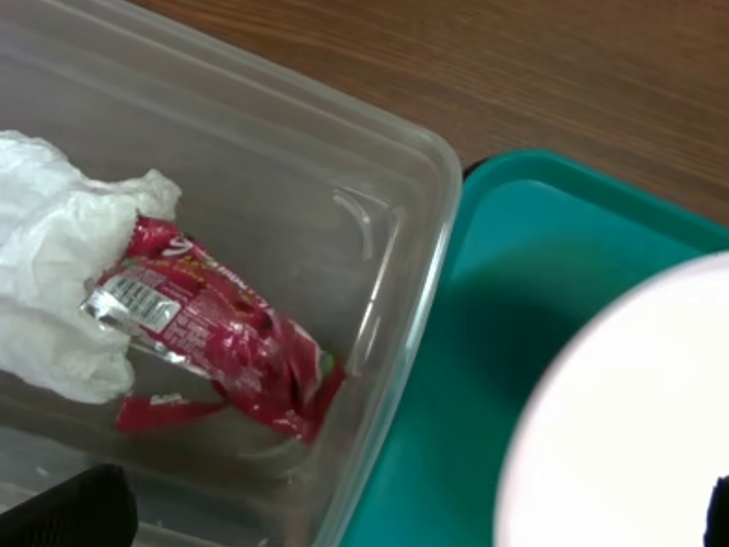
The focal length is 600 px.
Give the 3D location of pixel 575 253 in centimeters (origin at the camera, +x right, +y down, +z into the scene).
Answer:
(12.3, -1.2, 34.0)

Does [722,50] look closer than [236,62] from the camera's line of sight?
No

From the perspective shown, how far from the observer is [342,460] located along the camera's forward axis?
0.314 metres

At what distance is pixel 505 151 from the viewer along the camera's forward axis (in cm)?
34.5

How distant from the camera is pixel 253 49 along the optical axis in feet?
1.111

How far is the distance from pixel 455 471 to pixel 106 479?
26.5 centimetres

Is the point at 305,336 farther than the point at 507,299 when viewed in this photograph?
No

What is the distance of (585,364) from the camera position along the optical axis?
0.641ft

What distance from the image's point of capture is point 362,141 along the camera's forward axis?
0.848 feet

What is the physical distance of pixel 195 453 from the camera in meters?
0.318

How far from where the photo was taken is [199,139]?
0.329 m

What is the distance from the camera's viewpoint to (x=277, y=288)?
0.329 metres

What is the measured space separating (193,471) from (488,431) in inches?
6.24

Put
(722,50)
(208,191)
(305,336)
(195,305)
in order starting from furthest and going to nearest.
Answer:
(722,50), (208,191), (305,336), (195,305)

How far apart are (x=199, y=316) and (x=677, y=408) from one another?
194mm

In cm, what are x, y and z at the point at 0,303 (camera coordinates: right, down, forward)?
(-16.3, 1.4, 28.7)

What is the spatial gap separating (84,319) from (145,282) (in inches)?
1.86

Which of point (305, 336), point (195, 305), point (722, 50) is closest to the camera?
point (195, 305)

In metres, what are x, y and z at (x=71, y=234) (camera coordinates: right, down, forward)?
(-0.123, -0.016, 0.267)

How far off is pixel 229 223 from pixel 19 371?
0.399ft

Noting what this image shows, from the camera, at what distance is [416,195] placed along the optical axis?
0.331 m

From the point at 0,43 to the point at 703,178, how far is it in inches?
15.60
